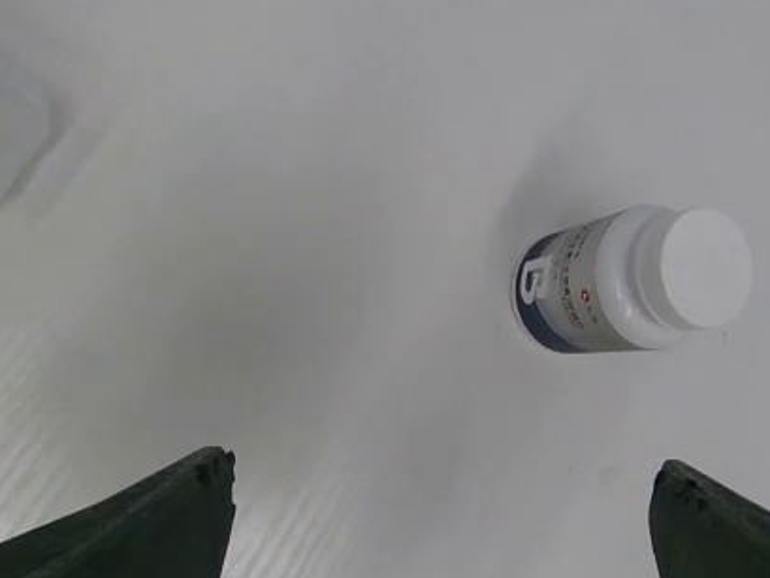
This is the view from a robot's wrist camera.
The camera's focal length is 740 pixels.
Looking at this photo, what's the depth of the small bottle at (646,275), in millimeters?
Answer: 231 millimeters
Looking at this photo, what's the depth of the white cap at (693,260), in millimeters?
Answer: 230 millimeters
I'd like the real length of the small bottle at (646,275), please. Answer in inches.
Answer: 3.5 inches
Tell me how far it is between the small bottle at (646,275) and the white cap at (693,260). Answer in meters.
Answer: 0.015 meters
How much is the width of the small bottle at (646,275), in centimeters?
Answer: 4.7 centimeters
